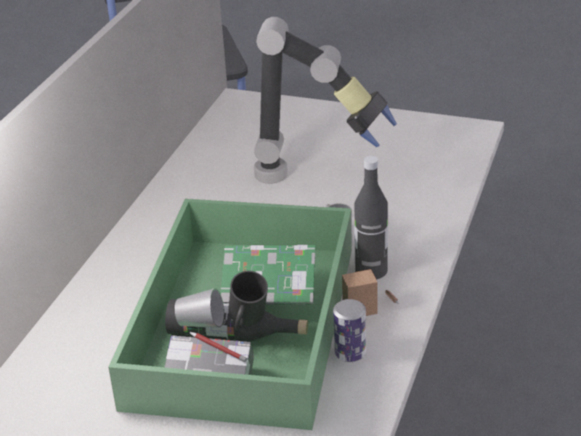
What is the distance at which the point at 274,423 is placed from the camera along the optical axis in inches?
85.74

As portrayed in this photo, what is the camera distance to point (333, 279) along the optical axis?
2.369 meters

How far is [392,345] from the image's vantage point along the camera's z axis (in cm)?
236.7

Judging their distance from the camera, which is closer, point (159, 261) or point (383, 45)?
point (159, 261)

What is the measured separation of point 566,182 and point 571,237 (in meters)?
0.344

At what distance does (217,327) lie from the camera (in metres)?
2.312

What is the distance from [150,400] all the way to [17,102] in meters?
2.777

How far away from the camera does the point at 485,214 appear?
3.863m

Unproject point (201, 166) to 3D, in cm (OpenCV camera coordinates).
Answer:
(-24.0, -13.8, 300.1)

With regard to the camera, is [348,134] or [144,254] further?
[348,134]

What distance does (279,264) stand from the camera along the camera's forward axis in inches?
95.88

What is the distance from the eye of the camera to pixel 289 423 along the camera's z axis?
7.121ft

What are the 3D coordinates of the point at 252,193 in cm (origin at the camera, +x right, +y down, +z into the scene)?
(-9.9, -6.3, 288.0)

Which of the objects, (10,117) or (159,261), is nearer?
(10,117)

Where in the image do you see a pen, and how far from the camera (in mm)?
[220, 346], 2238 mm

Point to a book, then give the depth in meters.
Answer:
[277, 268], 2.431 meters

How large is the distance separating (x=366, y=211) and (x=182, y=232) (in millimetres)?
450

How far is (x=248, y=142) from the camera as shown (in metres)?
3.095

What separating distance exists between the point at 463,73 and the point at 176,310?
2736 millimetres
